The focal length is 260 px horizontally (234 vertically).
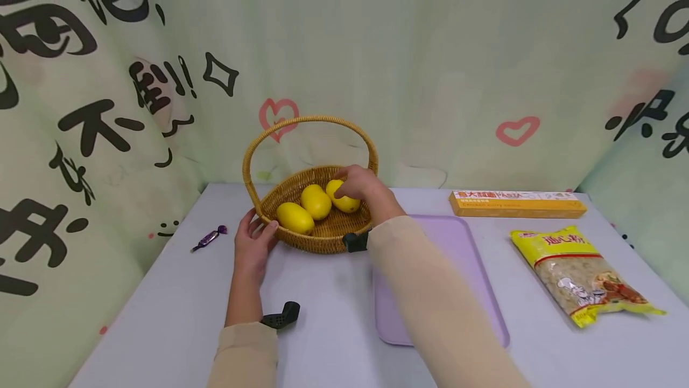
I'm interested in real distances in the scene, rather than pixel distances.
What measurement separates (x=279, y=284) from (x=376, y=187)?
28.1 cm

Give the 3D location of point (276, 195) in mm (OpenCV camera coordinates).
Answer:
(-139, 5, 619)

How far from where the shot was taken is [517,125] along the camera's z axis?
56.9cm

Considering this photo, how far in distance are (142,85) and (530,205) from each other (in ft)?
2.871

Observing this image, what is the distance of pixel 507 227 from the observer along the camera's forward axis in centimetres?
59.9

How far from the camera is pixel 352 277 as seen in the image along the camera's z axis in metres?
0.502

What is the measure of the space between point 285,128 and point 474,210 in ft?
1.611

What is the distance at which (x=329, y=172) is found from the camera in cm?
67.8

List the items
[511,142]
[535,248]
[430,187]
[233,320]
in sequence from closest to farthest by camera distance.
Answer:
[233,320] → [535,248] → [511,142] → [430,187]

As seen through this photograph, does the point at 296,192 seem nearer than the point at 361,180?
No

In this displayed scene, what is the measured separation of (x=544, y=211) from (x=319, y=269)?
1.749 feet

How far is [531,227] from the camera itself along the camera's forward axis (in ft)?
1.961

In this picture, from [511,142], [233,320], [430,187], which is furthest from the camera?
[430,187]

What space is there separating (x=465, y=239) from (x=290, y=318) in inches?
15.70

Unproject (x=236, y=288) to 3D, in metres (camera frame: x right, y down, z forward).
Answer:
(-0.162, 0.174, 0.433)

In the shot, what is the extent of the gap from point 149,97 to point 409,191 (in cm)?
63.0

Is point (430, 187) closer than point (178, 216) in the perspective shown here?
No

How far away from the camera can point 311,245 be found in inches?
20.79

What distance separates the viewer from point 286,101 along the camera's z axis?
0.575 meters

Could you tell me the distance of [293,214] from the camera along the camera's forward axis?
0.557 metres

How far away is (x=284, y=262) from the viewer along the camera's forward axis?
54.0cm

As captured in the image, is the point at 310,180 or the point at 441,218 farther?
the point at 310,180

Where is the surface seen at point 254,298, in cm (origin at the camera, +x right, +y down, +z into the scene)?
(-13.5, 19.5, 43.9)
